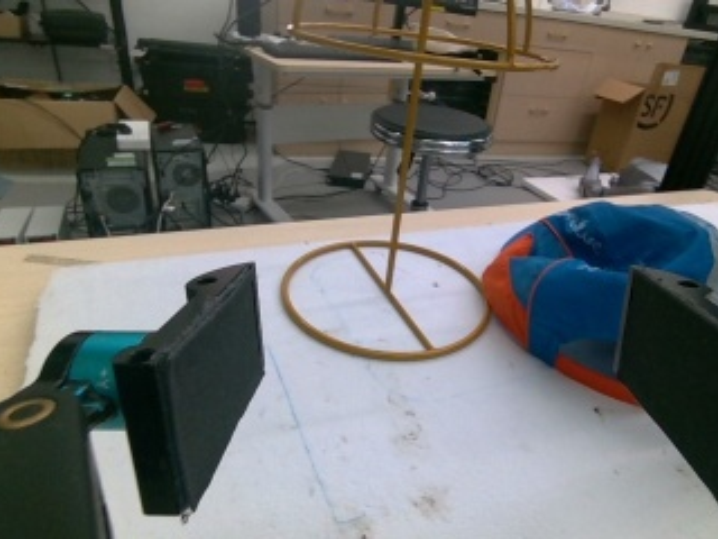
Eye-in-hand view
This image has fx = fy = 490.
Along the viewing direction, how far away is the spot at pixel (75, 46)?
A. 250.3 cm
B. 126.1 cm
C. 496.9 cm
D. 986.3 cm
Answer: A
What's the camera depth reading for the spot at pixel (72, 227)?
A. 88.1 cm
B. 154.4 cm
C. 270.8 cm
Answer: B
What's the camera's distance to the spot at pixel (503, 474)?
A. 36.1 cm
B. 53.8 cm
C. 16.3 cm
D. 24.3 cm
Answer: D
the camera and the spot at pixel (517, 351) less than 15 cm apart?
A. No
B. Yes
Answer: A
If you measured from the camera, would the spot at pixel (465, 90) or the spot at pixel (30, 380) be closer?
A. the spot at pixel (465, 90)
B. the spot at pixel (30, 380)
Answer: B
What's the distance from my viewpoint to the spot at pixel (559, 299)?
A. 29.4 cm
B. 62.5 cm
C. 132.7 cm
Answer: A
